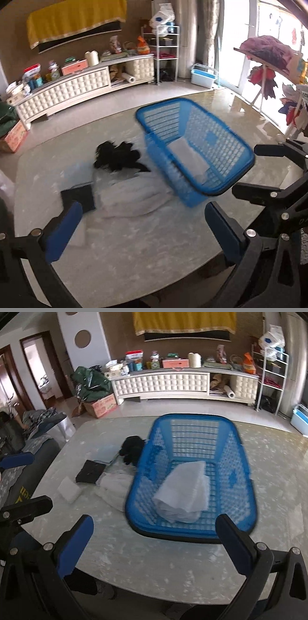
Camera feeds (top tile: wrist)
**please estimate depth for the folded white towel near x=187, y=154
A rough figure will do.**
Around 13 in

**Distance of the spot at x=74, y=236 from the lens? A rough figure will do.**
Around 10 in

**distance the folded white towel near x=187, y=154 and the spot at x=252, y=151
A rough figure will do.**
Around 6 in

